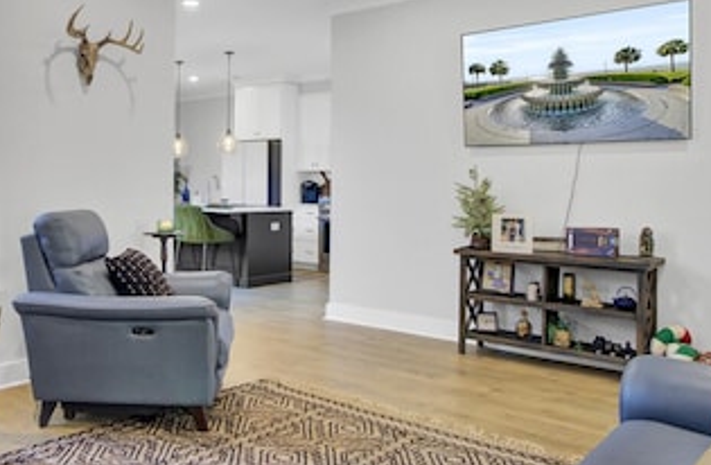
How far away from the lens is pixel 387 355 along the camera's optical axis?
4.65m

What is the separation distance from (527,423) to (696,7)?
2.56 metres

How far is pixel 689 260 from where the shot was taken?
4.34 meters

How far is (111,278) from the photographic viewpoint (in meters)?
3.32

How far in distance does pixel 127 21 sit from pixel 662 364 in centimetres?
352

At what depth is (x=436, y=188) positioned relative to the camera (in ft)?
17.2

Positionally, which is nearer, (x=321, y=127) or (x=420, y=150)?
(x=420, y=150)

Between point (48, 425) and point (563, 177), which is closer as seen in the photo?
point (48, 425)

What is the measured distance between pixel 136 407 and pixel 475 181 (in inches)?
113

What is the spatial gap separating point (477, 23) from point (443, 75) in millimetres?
422

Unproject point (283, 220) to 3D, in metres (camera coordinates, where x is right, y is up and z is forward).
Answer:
(-0.84, 0.15, 7.93)

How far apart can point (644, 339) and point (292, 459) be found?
2.35m

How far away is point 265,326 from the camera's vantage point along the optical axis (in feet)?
17.9

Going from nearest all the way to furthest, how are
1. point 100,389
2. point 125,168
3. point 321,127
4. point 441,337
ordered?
1. point 100,389
2. point 125,168
3. point 441,337
4. point 321,127

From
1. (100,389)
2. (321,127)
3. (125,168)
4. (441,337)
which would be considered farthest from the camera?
(321,127)

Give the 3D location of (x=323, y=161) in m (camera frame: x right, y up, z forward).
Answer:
(-0.46, 0.96, 9.41)

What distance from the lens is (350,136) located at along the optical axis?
5601 millimetres

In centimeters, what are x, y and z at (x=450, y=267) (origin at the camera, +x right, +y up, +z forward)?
(65, -24, 518)

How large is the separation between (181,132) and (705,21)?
8.42 m

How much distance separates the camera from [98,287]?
3.21m

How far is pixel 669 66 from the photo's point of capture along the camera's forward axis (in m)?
4.32

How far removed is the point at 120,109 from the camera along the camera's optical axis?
4.27m

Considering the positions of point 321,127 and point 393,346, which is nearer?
point 393,346
